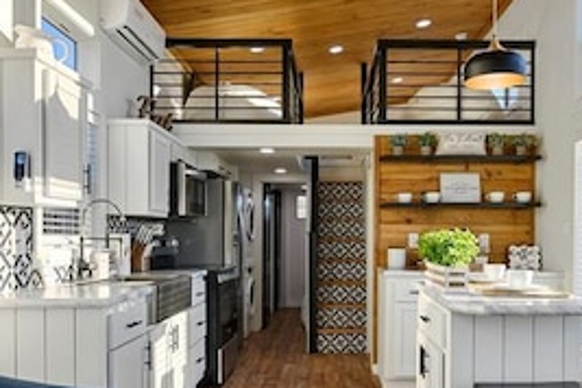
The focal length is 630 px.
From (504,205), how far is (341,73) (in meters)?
4.39

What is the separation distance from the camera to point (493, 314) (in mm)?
2665

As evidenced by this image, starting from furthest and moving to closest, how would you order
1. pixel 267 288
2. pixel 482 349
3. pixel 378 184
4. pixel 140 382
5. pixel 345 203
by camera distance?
pixel 267 288 → pixel 345 203 → pixel 378 184 → pixel 140 382 → pixel 482 349

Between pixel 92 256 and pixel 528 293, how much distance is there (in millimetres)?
2802

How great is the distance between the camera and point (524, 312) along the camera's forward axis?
262 centimetres

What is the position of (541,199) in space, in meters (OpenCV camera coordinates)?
(2.21, 0.06, 5.41)

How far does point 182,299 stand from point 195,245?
1.89 metres

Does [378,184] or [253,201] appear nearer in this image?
[378,184]

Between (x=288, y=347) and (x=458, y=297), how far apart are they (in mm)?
4543

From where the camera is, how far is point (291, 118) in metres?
6.08

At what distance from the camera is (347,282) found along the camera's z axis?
704 centimetres

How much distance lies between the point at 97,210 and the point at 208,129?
1628 millimetres

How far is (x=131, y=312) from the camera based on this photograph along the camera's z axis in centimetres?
326

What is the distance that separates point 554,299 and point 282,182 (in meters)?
7.33

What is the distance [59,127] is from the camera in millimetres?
3320

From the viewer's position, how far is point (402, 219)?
5616mm

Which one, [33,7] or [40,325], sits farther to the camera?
[33,7]

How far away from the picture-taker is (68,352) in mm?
2863

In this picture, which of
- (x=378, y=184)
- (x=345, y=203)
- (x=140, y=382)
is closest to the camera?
(x=140, y=382)

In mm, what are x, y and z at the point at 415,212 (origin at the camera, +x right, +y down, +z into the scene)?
(1132, 181, 5628)

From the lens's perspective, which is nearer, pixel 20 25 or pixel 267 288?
pixel 20 25

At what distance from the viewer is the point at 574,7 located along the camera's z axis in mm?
4927

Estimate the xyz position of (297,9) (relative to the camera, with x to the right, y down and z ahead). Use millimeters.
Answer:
(84, -1732, 6193)
